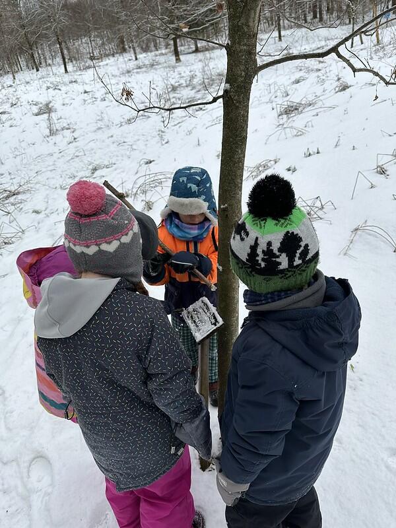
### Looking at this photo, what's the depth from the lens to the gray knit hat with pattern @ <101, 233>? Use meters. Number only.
1.004

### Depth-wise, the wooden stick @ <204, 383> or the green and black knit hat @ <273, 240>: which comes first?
green and black knit hat

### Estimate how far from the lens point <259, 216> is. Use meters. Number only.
0.967

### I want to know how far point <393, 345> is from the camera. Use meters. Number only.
2.115

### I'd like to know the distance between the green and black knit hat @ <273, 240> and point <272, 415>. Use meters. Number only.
0.427

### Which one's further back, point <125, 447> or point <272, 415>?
point <125, 447>

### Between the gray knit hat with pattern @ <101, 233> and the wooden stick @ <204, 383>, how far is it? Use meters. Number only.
0.805

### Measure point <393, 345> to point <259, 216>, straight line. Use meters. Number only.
1.529

